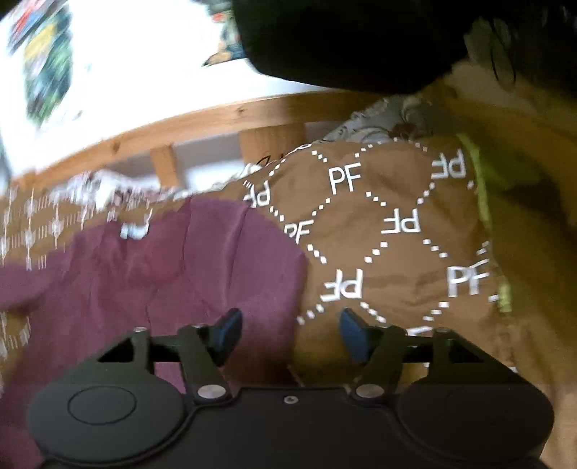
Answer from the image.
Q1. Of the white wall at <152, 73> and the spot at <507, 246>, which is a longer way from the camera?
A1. white wall at <152, 73>

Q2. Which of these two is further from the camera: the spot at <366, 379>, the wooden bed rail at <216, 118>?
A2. wooden bed rail at <216, 118>

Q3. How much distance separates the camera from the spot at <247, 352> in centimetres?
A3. 18.6

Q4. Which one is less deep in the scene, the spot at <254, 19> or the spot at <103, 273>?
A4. spot at <254, 19>

